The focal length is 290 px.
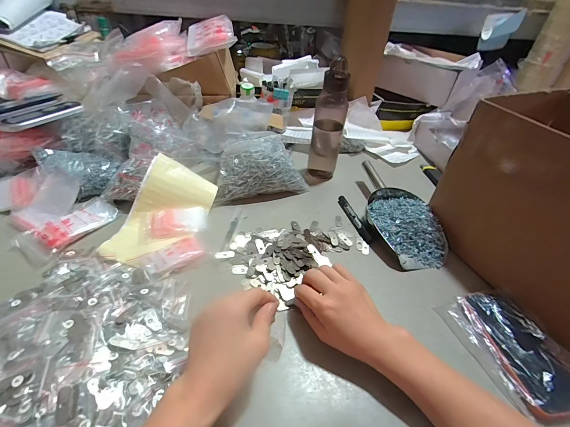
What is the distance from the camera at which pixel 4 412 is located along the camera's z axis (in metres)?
0.282

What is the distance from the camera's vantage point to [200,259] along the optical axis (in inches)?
18.25

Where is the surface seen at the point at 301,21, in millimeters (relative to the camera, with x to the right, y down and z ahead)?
(49, -570, 855)

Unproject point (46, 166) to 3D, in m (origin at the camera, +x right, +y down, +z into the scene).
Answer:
(-0.429, -0.084, 0.517)

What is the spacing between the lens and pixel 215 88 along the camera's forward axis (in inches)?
27.28

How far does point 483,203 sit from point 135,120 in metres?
0.663

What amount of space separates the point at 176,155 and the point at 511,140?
0.581 meters

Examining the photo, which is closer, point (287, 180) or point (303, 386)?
point (303, 386)

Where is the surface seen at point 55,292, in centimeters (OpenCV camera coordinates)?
(-30.5, 10.5, 38.3)

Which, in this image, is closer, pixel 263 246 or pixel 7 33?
pixel 263 246

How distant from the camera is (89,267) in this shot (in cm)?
42.0

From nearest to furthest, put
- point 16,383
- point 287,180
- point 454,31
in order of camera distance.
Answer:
point 16,383
point 287,180
point 454,31

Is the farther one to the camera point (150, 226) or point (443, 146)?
point (443, 146)

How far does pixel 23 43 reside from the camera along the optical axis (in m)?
0.594

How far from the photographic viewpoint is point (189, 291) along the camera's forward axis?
0.423m

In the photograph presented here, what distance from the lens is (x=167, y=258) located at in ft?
1.455

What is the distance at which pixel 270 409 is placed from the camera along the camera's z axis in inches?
12.40

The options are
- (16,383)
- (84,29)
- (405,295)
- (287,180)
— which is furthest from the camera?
(84,29)

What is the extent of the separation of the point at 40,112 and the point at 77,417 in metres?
0.532

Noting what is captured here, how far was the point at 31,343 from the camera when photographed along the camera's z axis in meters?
0.322

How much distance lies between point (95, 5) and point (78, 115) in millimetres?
400

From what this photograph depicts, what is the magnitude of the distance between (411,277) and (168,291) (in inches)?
15.07

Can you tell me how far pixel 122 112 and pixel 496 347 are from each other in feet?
2.484
